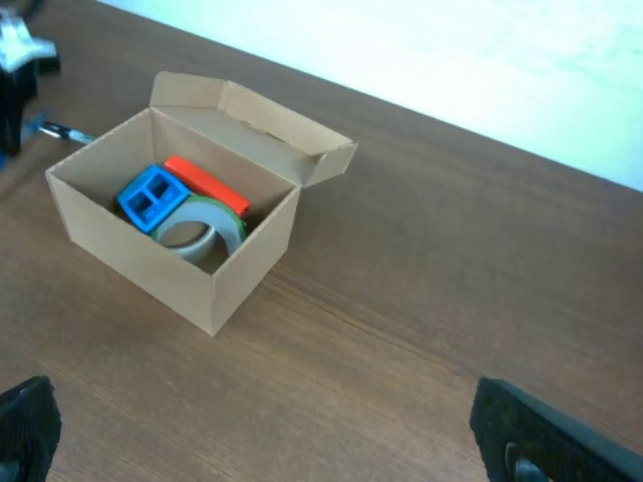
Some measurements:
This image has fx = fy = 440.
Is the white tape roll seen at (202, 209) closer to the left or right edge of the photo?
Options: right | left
left
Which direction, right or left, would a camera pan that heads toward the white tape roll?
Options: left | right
left
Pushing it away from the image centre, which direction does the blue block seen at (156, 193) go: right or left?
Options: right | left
left
